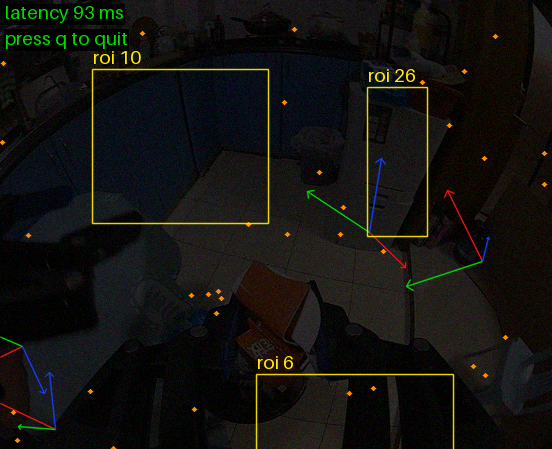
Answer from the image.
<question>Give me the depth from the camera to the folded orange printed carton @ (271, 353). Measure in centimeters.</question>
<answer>I'd say 7.8 centimeters.</answer>
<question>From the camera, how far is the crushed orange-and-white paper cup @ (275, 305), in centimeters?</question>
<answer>It's roughly 8.7 centimeters from the lens.</answer>
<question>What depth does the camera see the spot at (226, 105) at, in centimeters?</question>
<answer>It's 135.9 centimeters away.</answer>
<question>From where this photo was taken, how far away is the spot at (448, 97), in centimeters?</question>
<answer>The spot at (448, 97) sits about 45.0 centimeters away.</answer>
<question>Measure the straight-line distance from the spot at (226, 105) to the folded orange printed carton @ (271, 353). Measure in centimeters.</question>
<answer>I'd say 157.2 centimeters.</answer>
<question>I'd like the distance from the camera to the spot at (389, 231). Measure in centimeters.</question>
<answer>Looks like 94.1 centimeters.</answer>
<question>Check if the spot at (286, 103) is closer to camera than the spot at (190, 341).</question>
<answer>nope</answer>
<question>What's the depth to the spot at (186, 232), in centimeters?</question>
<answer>Roughly 111.7 centimeters.</answer>
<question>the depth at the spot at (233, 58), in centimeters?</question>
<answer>109.1 centimeters from the camera.</answer>
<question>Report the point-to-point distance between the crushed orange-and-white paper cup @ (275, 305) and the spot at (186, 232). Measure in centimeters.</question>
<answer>The distance is about 112.8 centimeters.</answer>
